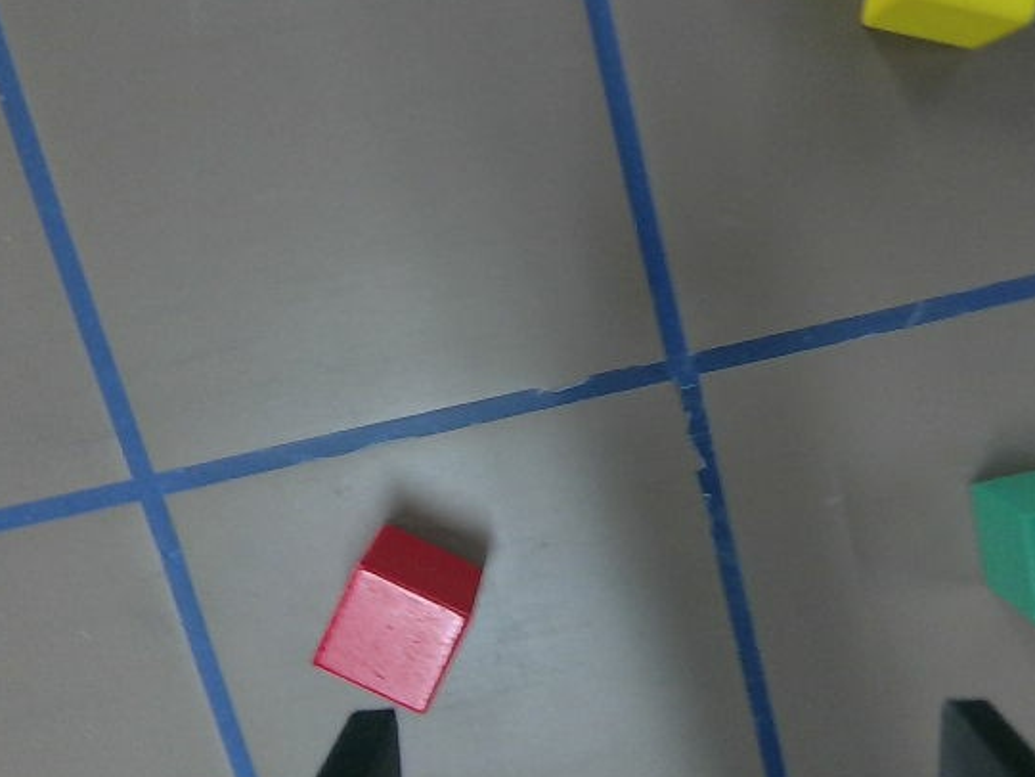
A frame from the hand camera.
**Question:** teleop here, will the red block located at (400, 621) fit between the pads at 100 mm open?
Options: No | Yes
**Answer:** Yes

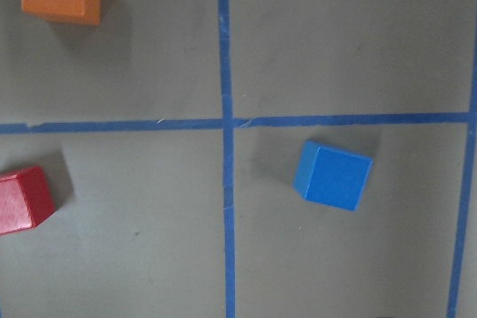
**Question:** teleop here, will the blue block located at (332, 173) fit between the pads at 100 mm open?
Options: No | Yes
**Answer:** Yes

